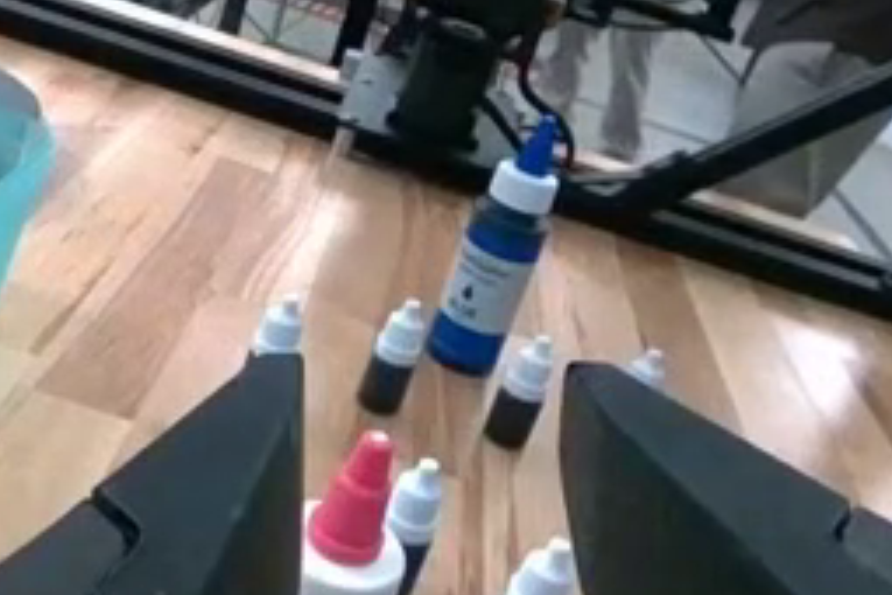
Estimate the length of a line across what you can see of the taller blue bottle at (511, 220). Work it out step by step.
Actual size ≈ 12.0 cm
Endpoints: (452, 364), (552, 121)
Apparent size = √((552 − 452)² + (364 − 121)²) = 263 px
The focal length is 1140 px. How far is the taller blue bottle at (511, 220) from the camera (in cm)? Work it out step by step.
Distance from the camera = focal length × actual size ÷ apparent size = 1140 × 12.0 ÷ 263 = 52.0 cm
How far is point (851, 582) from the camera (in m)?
0.07
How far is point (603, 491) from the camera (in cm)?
9.4
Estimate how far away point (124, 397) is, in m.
0.43
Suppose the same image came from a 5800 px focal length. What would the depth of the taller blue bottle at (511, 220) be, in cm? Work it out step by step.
Distance from the camera = focal length × actual size ÷ apparent size = 5800 × 12.0 ÷ 263 = 264.6 cm
